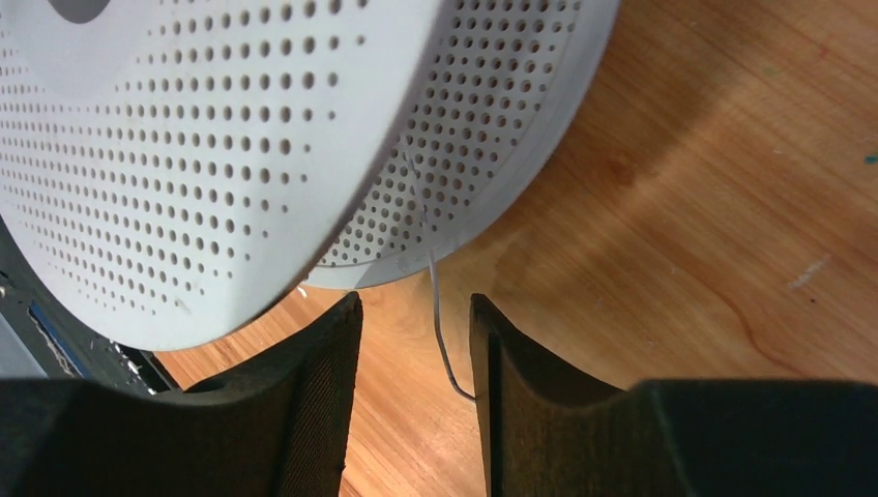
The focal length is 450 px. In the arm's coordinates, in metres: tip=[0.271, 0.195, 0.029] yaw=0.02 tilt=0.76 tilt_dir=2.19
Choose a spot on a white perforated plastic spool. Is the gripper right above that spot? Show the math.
White perforated plastic spool: pixel (202, 114)
Where the gripper would land: (441, 288)
Gap right in the image ≈ 0.002 m
Gap up in the image ≈ 0.059 m
Image right, in the arm's axes = (cos(yaw), sin(yaw)) = (cos(0.02), sin(0.02)) = (1.000, 0.020)
Image up, in the arm's axes = (-sin(yaw), cos(yaw)) = (-0.020, 1.000)
Move = gap right × image right + gap up × image up = 0.002 × (1.000, 0.020) + 0.059 × (-0.020, 1.000) = (0.001, 0.059) m
Goal = tip + move = (0.271, 0.195) + (0.001, 0.059) = (0.272, 0.254) m
Distance to move = √(0.001² + 0.059²) = 0.059 m
Lined up (within 0.02 m)? 0.059 ≥ 0.02, so no
